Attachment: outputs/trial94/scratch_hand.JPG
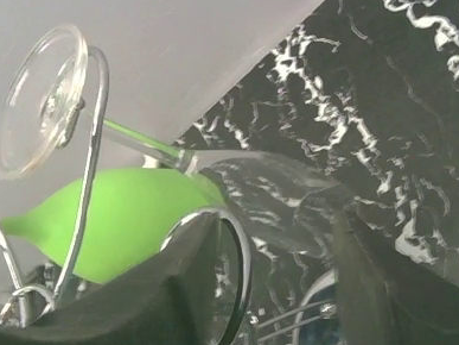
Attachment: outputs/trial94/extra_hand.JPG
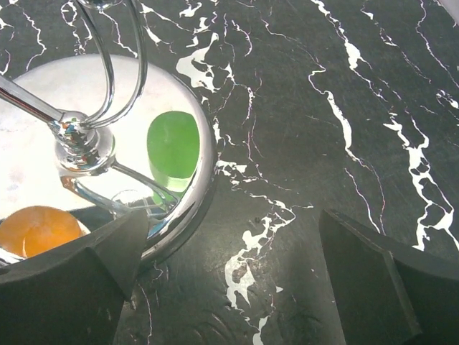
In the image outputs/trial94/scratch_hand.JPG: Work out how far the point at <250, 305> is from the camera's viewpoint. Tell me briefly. The point at <250, 305> is at a depth of 21.4 inches.
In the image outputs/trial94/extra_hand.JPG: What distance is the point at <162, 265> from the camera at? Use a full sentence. The camera's distance to the point at <162, 265> comes out to 6.7 inches.
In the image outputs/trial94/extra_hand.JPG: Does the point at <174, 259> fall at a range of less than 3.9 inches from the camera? no
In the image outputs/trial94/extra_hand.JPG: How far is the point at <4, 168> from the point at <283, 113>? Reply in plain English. Straight-line distance, the point at <4, 168> to the point at <283, 113>: 6.7 inches.
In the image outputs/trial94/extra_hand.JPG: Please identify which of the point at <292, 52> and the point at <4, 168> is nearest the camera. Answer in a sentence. Between the point at <292, 52> and the point at <4, 168>, the one that comes first in depth is the point at <4, 168>.
